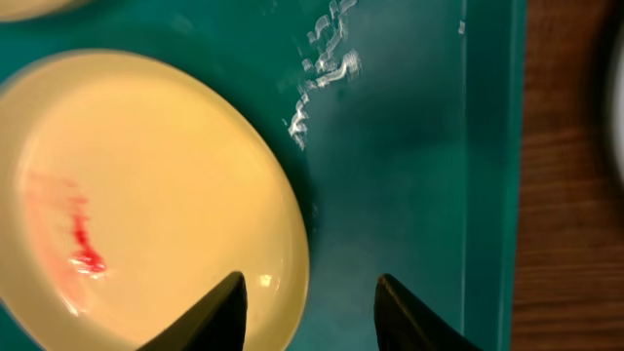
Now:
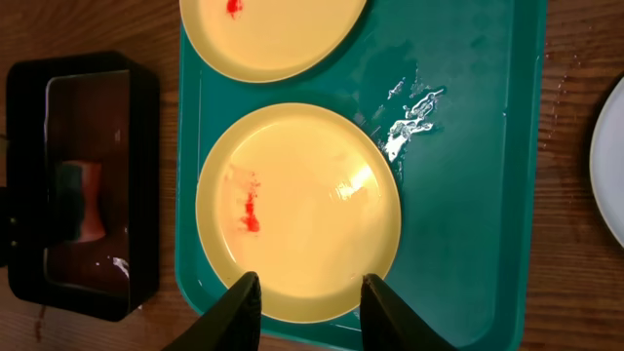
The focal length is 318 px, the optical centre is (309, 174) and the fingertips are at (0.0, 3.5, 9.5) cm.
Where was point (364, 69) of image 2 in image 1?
out of view
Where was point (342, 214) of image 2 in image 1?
[225, 213]
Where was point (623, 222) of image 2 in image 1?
out of view
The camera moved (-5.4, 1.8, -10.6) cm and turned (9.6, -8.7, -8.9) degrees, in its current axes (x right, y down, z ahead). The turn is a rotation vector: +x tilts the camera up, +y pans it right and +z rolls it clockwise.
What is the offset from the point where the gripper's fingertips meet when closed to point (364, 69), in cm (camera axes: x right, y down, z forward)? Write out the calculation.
Same point in image 1: out of view, so can't triangulate
Depth ≈ 26.6 cm
Right of the camera = (x - centre x) * depth / focal length = (364 - 309) * 26.6 / 318 = 4.6 cm
Down from the camera = (y - centre y) * depth / focal length = (69 - 174) * 26.6 / 318 = -8.8 cm
Offset = (right, down, depth) - fingertips = (4.6, -8.8, 26.6) - (0.0, 3.5, 9.5) = (4.6, -12.3, 17.1) cm
If I closed now, would that point be between the fingertips? no
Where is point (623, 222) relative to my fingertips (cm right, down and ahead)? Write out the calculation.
Same point in image 1: out of view, so can't triangulate
Depth ≈ 20.6 cm
Right of the camera ≈ 20.6 cm
Down from the camera ≈ 3.2 cm
Offset = (right, down, depth) - fingertips = (20.6, 3.2, 20.6) - (0.0, 3.5, 9.5) = (20.6, -0.3, 11.1) cm
If I closed now, would that point be between the fingertips? no
